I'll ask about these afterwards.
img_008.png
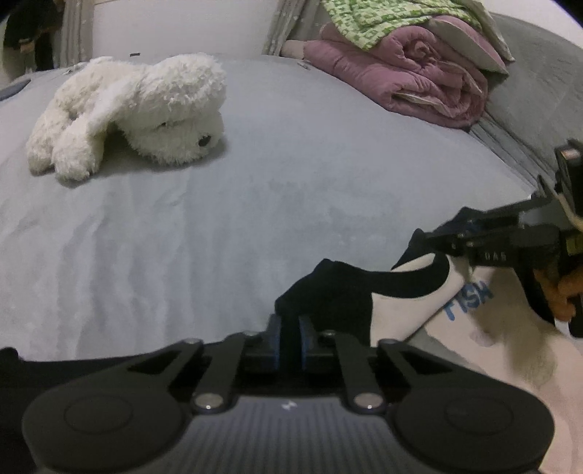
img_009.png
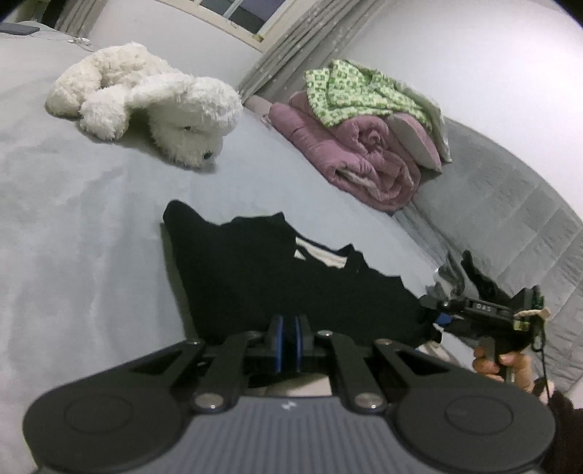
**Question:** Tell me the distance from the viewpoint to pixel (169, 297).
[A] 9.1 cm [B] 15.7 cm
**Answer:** [B] 15.7 cm

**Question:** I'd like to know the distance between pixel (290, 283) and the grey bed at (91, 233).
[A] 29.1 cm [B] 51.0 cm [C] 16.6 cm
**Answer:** [C] 16.6 cm

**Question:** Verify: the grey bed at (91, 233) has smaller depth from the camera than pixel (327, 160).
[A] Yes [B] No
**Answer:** [A] Yes

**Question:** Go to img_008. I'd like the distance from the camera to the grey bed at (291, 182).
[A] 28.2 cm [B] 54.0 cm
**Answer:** [A] 28.2 cm

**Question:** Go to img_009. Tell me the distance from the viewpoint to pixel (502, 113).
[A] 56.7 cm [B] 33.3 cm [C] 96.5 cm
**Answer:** [C] 96.5 cm

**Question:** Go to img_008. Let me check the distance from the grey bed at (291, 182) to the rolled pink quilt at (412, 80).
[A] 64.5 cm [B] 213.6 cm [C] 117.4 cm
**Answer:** [A] 64.5 cm

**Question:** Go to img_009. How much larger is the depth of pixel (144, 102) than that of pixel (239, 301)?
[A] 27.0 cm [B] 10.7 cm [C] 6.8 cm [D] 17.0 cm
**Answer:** [C] 6.8 cm

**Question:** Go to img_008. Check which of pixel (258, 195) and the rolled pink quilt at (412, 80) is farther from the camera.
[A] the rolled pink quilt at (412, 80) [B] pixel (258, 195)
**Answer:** [A] the rolled pink quilt at (412, 80)

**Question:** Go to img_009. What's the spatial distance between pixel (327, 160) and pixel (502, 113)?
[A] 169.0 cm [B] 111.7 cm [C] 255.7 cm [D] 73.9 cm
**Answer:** [B] 111.7 cm

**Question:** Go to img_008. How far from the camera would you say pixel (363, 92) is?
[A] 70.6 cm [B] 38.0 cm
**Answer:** [A] 70.6 cm

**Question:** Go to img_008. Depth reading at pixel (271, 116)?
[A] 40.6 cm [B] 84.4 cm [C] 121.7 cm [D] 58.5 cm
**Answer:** [A] 40.6 cm

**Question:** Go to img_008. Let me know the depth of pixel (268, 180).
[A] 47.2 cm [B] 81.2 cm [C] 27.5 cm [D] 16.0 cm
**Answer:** [C] 27.5 cm

